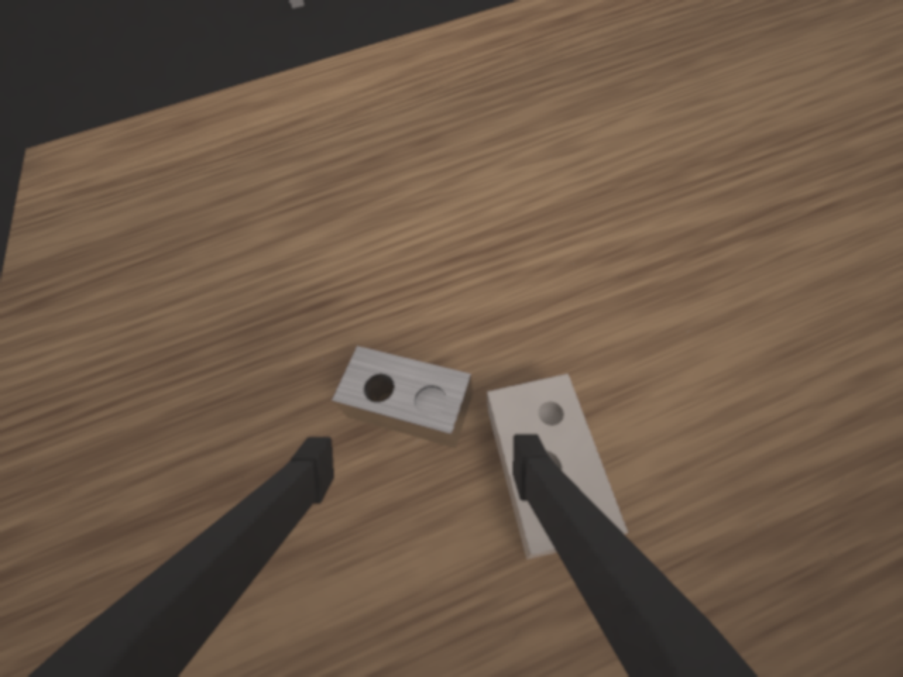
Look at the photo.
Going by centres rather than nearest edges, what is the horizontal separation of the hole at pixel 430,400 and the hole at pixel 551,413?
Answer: 0.069 m.
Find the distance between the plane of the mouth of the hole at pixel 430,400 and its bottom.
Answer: 0.004 m.
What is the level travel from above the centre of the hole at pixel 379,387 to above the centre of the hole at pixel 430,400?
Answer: 0.032 m.
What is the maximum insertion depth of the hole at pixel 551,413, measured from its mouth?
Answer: 0.010 m.
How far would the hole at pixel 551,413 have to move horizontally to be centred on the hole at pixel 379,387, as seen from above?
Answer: 0.101 m.
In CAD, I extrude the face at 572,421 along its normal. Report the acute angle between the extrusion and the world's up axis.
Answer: 1°.
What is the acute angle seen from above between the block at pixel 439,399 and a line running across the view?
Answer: 17°.
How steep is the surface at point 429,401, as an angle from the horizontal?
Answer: 0°.
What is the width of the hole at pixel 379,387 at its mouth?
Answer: 0.019 m.
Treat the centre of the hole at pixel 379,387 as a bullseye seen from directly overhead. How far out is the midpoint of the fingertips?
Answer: 0.074 m.
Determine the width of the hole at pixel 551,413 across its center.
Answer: 0.014 m.
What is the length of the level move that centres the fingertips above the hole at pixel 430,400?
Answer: 0.054 m.
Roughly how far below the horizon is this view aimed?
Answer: 60°.
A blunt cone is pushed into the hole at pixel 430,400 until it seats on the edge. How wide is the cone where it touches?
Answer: 0.019 m.
